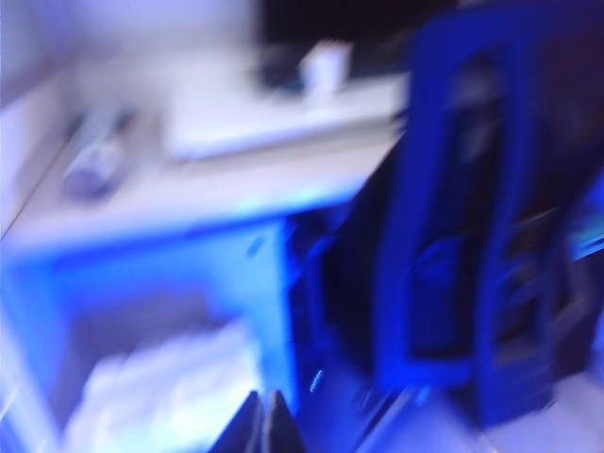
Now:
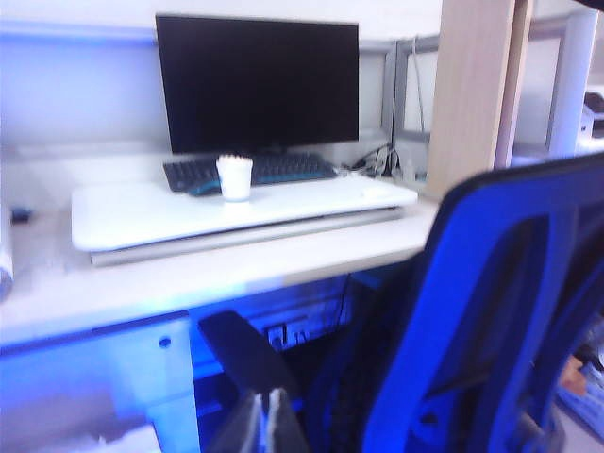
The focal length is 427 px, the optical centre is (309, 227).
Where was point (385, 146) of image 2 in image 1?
hidden
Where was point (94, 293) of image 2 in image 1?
[190, 195]
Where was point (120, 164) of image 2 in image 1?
[208, 69]
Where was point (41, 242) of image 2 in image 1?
[139, 146]
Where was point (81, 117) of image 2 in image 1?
[168, 18]
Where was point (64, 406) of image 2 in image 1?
[169, 297]
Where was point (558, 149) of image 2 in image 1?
out of view
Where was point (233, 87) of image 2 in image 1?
out of view
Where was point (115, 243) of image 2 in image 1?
[207, 146]
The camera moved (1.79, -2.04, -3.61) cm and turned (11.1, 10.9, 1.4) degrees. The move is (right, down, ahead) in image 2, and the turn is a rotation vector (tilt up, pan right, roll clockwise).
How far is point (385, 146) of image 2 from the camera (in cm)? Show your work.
Same point in image 1: hidden, so can't triangulate
Depth by eye ≈ 145.7 cm
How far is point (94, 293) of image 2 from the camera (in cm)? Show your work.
Same point in image 1: (190, 195)
Lens distortion: small
Without the rotation = (190, 195) rotated by (-11.1, -10.9, -1.4) degrees = (95, 283)
Disparity in y = 283 − 293 = -10 px
Pixels from centre = 283 − 227 = 56 px
Depth = (focal length × move down − pixels from centre × move ahead) / disparity = (427 × (-2.04) − 56 × (-3.61)) / (-10) = (-871.08 − (-202.16)) / (-10) = -668.92 / (-10) = 66.9 cm
